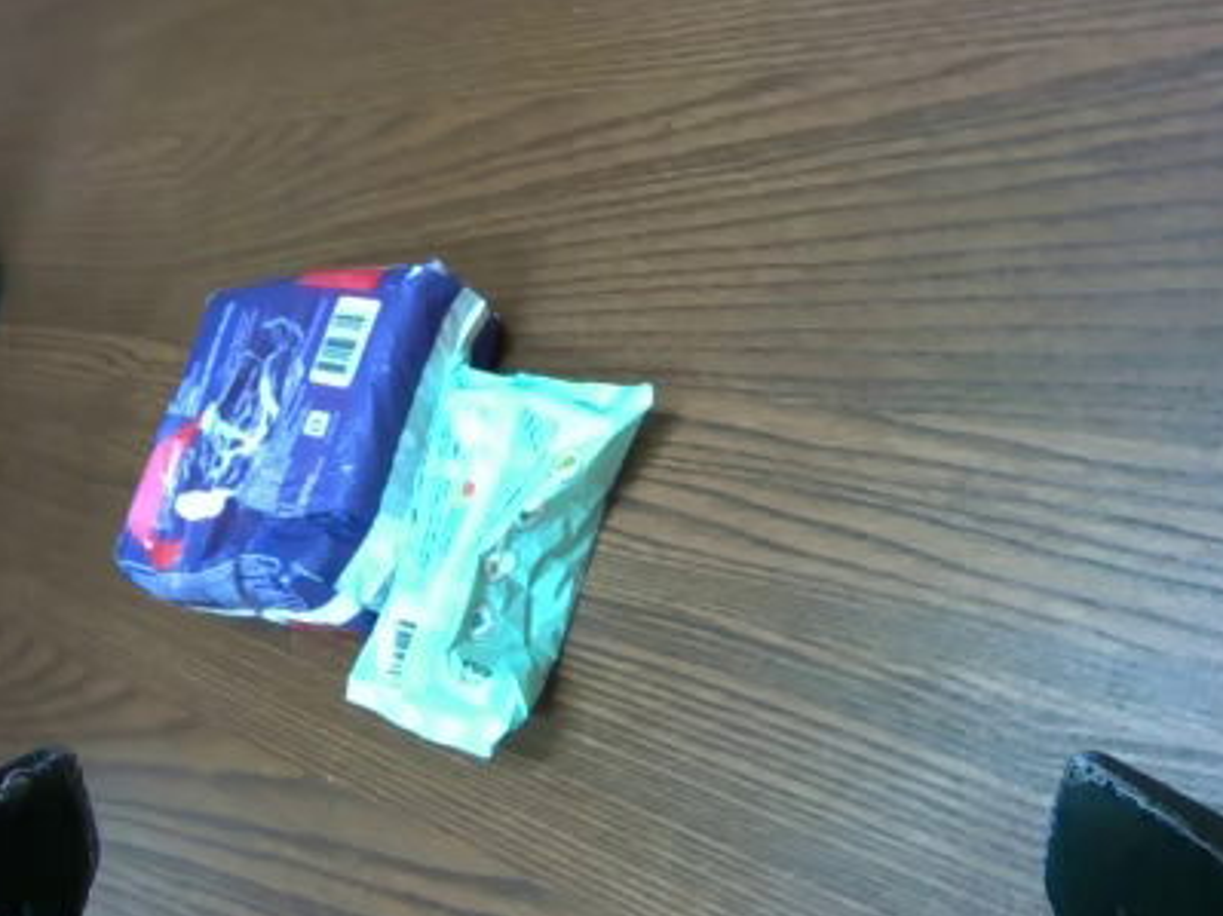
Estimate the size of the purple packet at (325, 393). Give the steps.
Real span ~ 12.9 cm
Edge pixels: (241, 613), (374, 267)
Apparent span = sqrt((374 - 241)**2 + (613 - 267)**2) = 371 px
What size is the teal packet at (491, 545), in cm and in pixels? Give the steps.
Real span ~ 12.0 cm
Edge pixels: (422, 733), (553, 380)
Apparent span = sqrt((553 - 422)**2 + (733 - 380)**2) = 377 px
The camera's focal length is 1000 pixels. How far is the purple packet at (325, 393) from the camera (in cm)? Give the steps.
Depth = focal length * real span / apparent span = 1000 * 12.9 / 371 = 34.8 cm
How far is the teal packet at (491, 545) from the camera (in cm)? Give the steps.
Depth = focal length * real span / apparent span = 1000 * 12.0 / 377 = 31.8 cm
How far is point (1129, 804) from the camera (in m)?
0.08
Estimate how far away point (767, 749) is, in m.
0.28
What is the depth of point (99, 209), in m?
0.59
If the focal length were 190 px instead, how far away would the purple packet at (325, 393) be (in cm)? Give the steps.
Depth = focal length * real span / apparent span = 190 * 12.9 / 371 = 6.6 cm
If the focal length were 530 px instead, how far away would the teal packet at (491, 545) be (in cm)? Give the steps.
Depth = focal length * real span / apparent span = 530 * 12.0 / 377 = 16.9 cm
